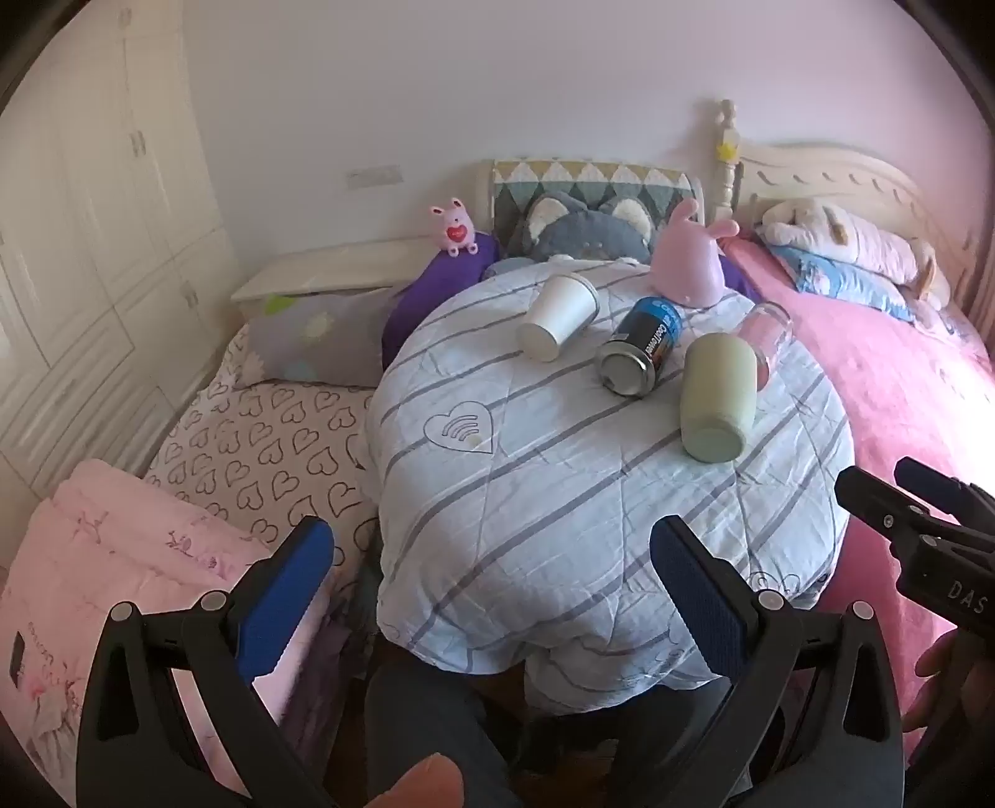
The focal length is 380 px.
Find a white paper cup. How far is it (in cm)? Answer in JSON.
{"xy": [558, 317], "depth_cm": 37.8}
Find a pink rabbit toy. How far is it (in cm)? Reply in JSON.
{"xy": [691, 265], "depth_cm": 43.1}
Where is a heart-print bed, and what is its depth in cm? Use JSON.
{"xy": [262, 448], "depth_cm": 91.9}
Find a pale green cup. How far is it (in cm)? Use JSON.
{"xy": [719, 398], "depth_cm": 26.6}
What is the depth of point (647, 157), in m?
1.003
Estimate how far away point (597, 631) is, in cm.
22.4
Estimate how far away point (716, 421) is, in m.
0.259
